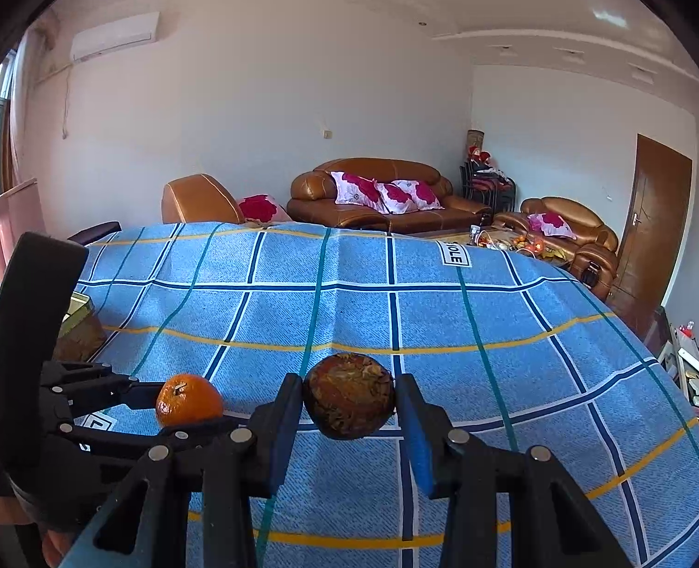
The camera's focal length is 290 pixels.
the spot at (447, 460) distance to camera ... 0.063 metres
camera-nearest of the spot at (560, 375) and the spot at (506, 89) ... the spot at (560, 375)
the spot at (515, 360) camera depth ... 0.210 metres
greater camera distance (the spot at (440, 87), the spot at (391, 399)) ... the spot at (440, 87)
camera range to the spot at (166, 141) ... 1.785 metres
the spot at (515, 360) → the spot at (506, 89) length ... 4.577 metres
